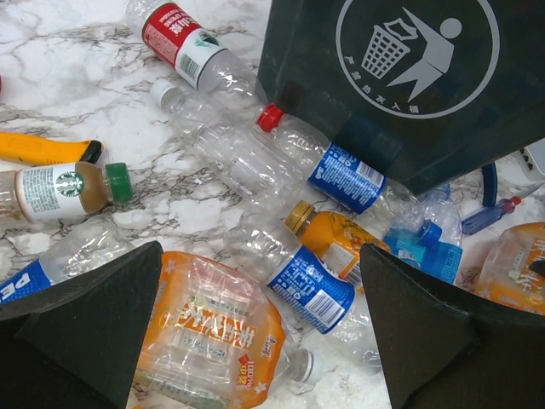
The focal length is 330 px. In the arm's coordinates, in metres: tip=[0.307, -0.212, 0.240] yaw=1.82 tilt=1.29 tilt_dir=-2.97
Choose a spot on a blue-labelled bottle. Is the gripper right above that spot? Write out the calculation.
Blue-labelled bottle: at (264, 246)
Spot straight below the gripper: (217, 303)
Gap right in the picture ≈ 0.041 m
Gap up in the picture ≈ 0.055 m
Picture right, in the arm's axes = (cos(yaw), sin(yaw)) = (cos(1.82), sin(1.82)) = (-0.247, 0.969)
Picture up, in the arm's axes = (-sin(yaw), cos(yaw)) = (-0.969, -0.247)
Move = gap right * picture right + gap up * picture up = 0.041 * (-0.247, 0.969) + 0.055 * (-0.969, -0.247) = (-0.063, 0.026) m
Goal = tip + move = (0.307, -0.212) + (-0.063, 0.026) = (0.244, -0.186) m
Distance to move = sqrt((-0.063)^2 + 0.026^2) = 0.068 m
Lined up (within 0.02 m)? 0.068 >= 0.02, so no
